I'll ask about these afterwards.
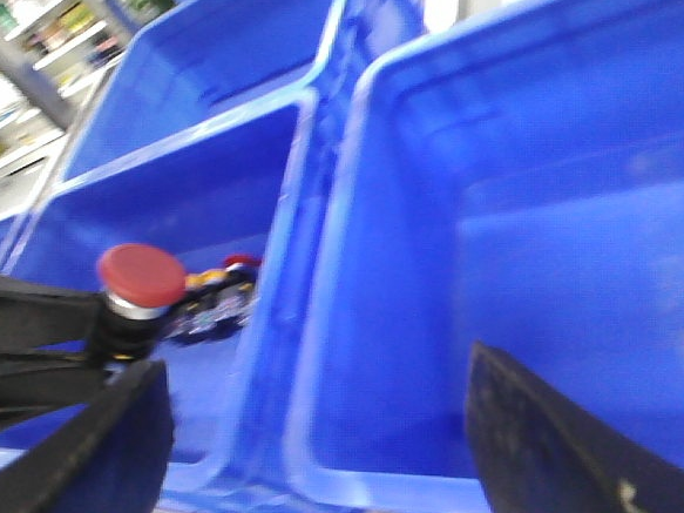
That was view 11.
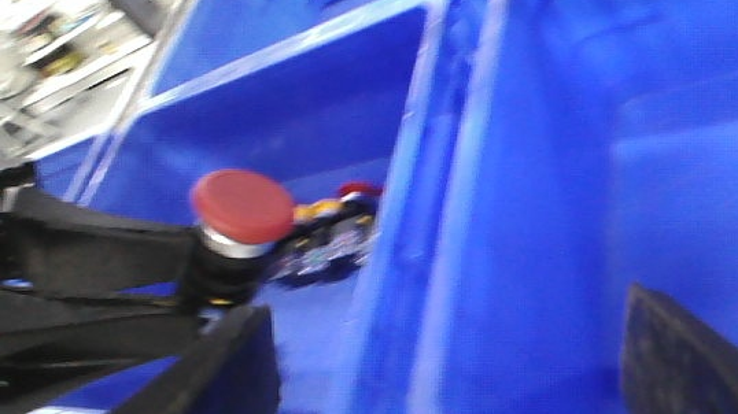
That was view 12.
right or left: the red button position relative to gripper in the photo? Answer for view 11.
left
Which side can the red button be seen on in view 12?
left
